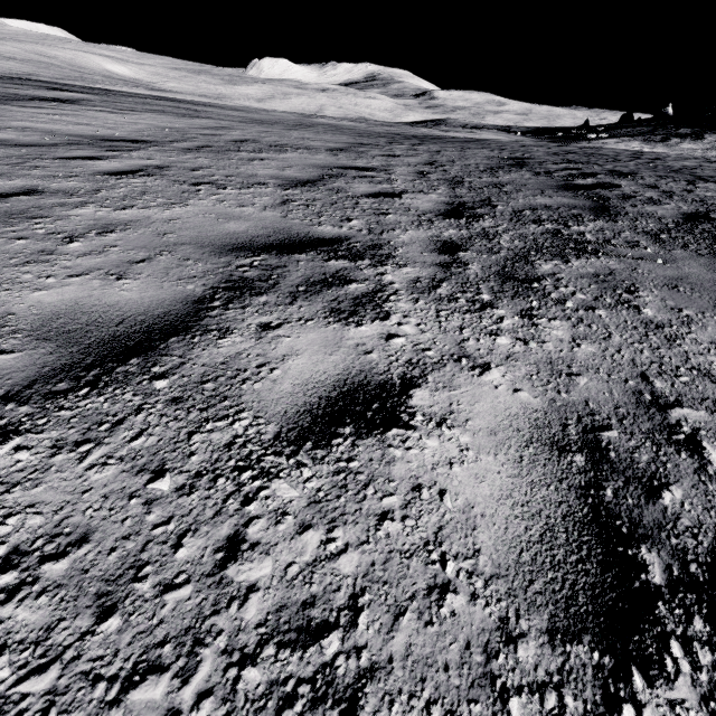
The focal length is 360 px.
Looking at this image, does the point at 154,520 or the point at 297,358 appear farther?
the point at 297,358

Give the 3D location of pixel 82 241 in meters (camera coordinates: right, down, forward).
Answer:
(-2.05, -0.87, 2.67)

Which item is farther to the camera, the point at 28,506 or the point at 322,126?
the point at 322,126

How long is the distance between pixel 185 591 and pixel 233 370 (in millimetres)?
916

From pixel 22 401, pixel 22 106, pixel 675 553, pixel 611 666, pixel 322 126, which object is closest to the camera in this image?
pixel 611 666

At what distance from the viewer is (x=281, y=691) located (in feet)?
2.79

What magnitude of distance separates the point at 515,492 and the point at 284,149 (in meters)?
8.07

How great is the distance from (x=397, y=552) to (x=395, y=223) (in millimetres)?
3426

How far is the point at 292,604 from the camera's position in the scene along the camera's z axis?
0.99m

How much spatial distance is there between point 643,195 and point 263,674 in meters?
7.76

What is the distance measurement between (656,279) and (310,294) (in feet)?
9.43

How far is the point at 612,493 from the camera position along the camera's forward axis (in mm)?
1395

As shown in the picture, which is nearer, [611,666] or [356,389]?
[611,666]

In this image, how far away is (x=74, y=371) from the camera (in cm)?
156

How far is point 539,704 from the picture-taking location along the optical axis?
2.91 feet

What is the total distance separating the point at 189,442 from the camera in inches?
53.3

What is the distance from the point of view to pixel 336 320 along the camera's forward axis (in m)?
2.12

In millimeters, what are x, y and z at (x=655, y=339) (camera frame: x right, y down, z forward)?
(1865, -116, 2248)

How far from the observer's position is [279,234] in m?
3.21

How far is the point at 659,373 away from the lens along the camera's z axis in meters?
1.99

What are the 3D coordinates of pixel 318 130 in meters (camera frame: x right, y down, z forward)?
(-1.35, -7.76, 12.20)

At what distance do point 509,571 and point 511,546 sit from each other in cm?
8

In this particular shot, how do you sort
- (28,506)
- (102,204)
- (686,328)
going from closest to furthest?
(28,506)
(686,328)
(102,204)
